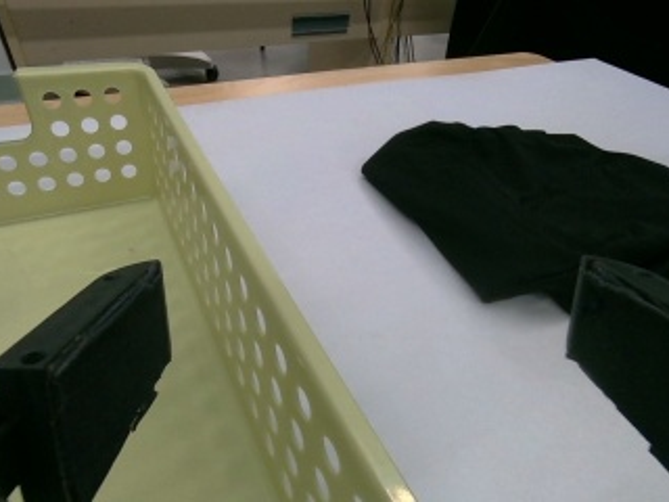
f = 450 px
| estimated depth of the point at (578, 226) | 27.2 cm |
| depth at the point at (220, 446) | 17.0 cm |
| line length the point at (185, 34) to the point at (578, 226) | 136.3 cm |
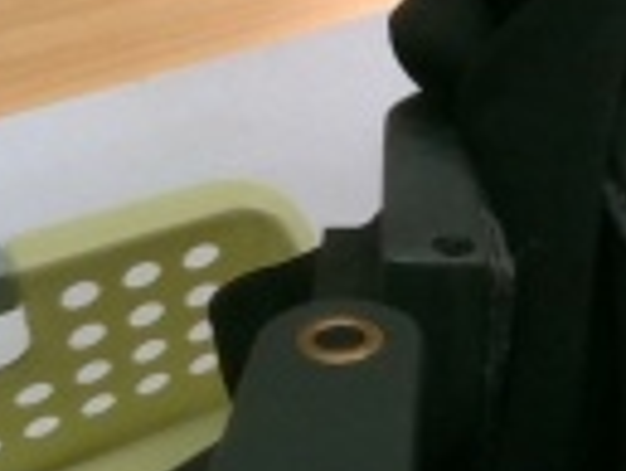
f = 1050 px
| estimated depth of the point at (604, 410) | 8.5 cm |
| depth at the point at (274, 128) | 38.7 cm |
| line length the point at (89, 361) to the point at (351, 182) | 13.0 cm |
